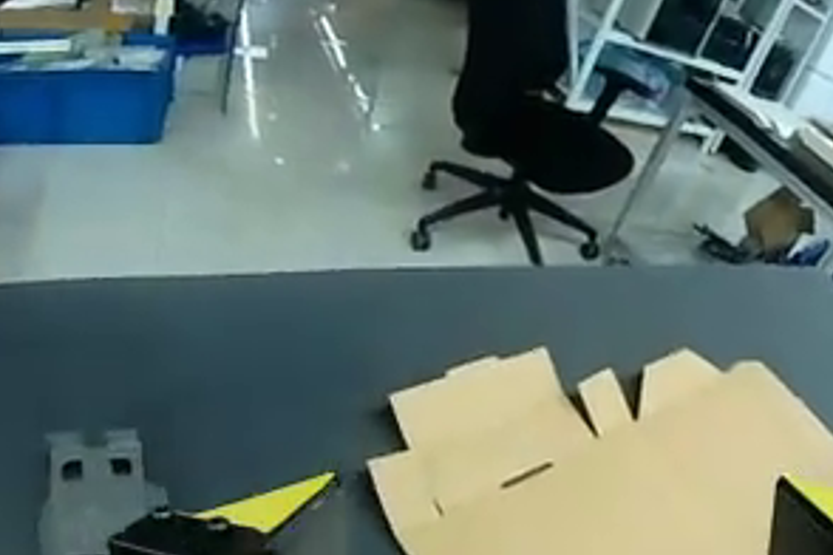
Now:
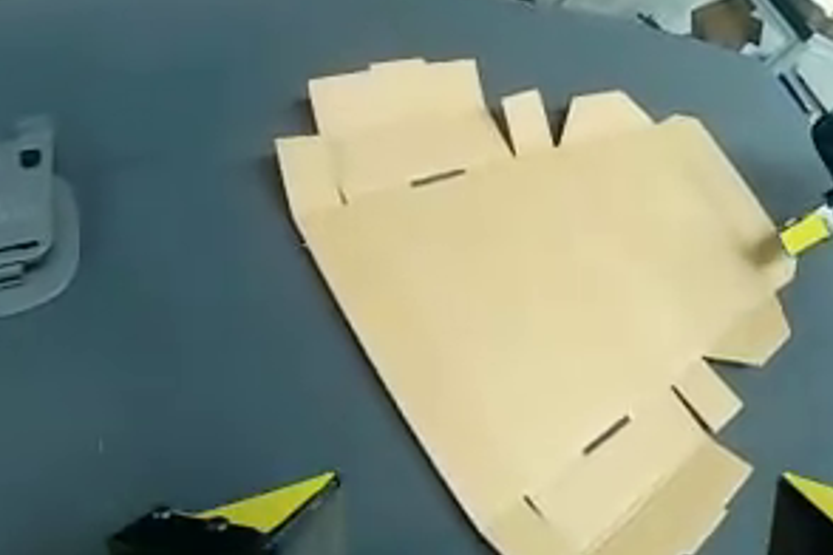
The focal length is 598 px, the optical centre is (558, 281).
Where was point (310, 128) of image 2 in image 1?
[398, 443]
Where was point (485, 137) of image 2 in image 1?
[567, 424]
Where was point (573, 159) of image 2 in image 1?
[653, 430]
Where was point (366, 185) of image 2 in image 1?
[460, 494]
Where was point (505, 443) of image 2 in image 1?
out of view
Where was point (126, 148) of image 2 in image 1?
[221, 461]
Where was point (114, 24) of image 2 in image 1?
[193, 324]
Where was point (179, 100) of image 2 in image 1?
[268, 411]
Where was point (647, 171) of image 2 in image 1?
[729, 426]
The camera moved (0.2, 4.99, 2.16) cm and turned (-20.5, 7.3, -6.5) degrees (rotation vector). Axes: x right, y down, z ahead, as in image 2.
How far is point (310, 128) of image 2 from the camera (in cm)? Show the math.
Match in image 1: (398, 443)
Lens distortion: too large to triangulate
Depth by eye ≈ 34.3 cm
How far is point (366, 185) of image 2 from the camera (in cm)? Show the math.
Match in image 1: (460, 494)
Lens distortion: too large to triangulate
Depth by eye ≈ 34.5 cm
